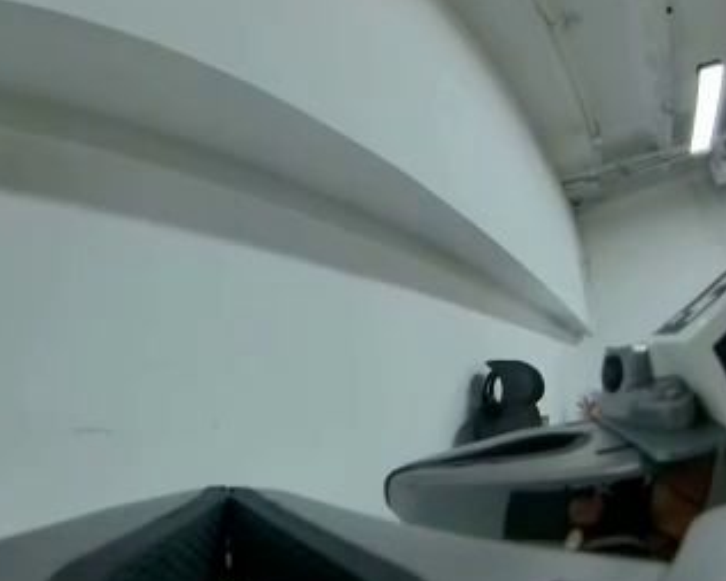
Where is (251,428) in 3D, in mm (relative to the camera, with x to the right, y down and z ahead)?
(-157, 208, 475)

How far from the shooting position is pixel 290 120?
47.7 centimetres

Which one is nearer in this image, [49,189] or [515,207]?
[49,189]

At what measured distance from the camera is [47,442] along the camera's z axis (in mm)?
249

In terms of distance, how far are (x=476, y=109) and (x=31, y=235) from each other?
1.468 meters

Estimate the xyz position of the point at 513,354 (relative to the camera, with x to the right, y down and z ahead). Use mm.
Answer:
(682, 274, 1597)

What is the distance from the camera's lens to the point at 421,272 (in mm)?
980

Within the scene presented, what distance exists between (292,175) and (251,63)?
238 millimetres

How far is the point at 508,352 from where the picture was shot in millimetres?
1543

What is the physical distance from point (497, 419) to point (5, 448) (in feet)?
3.839

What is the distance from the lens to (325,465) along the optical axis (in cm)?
58.5

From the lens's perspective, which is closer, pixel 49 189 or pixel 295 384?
pixel 49 189

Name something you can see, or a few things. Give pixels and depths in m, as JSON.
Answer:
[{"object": "white wall", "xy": [74, 306], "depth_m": 0.305}]

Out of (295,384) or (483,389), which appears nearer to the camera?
(295,384)

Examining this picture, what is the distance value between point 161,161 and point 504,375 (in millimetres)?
1086

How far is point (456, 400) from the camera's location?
3.439ft

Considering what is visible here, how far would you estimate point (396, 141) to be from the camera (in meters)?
0.665

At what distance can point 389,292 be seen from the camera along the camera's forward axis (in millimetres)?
834
